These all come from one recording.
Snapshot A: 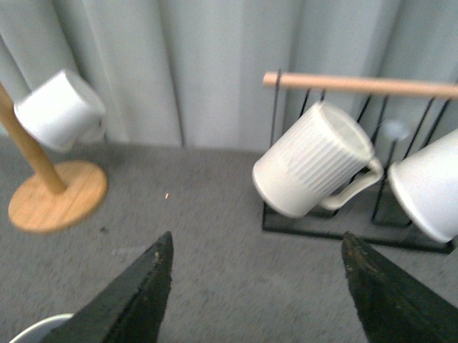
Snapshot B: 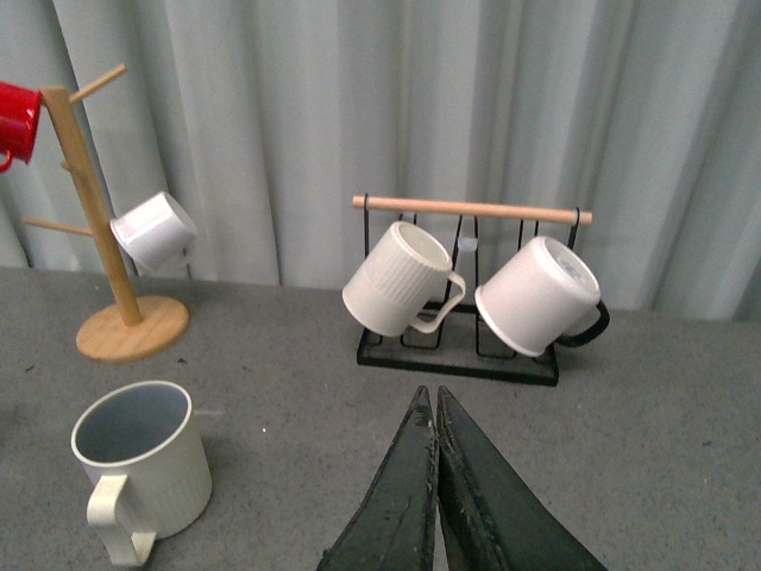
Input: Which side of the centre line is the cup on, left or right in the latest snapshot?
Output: left
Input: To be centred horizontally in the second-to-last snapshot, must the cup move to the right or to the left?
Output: left
